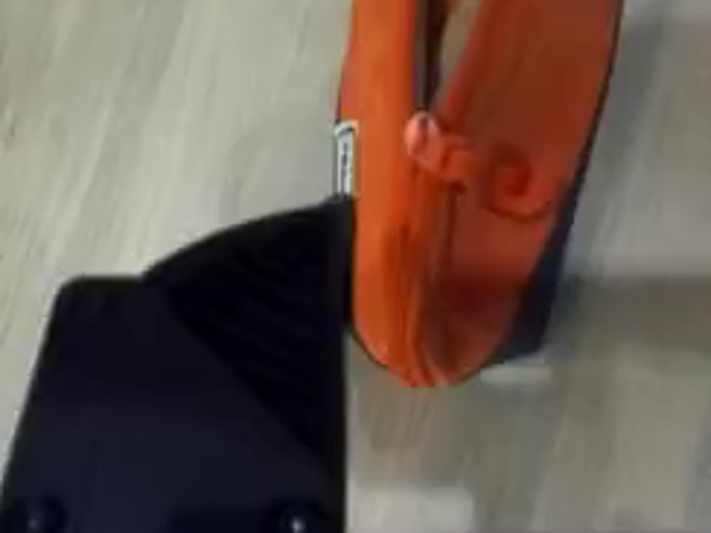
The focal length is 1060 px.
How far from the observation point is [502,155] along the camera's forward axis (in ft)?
1.019

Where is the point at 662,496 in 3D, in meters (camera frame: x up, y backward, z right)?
(-0.076, -0.363, 0.103)

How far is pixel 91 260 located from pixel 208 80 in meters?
0.084

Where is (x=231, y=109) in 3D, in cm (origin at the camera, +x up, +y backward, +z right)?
(6.1, -40.8, -4.8)

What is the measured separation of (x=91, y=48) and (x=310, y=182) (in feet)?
0.358

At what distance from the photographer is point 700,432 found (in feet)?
1.190

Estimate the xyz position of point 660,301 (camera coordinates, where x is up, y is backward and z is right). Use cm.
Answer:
(-1.2, -36.9, 10.5)

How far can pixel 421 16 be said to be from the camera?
302mm

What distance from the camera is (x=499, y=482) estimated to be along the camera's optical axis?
1.228 feet

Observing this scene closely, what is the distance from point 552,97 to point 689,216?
0.265ft

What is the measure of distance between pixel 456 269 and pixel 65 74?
0.199m

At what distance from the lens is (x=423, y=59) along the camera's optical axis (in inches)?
11.88

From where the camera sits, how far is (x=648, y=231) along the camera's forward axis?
372 mm

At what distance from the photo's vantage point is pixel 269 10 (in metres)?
0.409

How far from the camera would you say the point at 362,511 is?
383 millimetres

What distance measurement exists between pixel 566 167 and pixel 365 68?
0.245 feet

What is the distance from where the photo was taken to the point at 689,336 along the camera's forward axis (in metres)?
0.366
